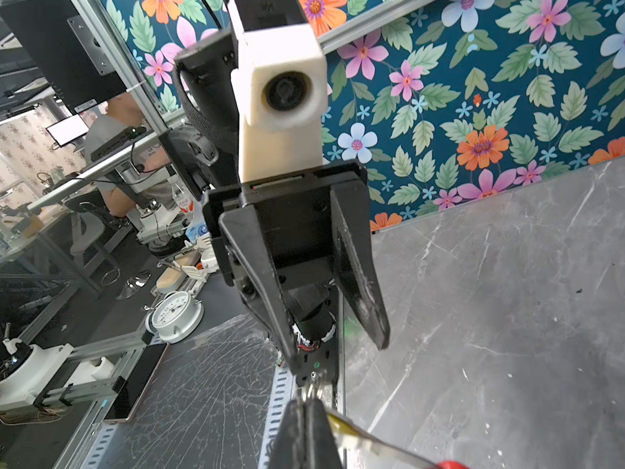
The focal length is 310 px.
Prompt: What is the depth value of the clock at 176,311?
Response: Around 71.6 centimeters

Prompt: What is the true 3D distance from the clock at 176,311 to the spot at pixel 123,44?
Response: Around 54.3 centimeters

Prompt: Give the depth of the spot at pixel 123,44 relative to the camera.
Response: Around 61.3 centimeters

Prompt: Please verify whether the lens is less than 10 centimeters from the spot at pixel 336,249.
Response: No

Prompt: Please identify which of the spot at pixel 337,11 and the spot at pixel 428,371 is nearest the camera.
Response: The spot at pixel 428,371

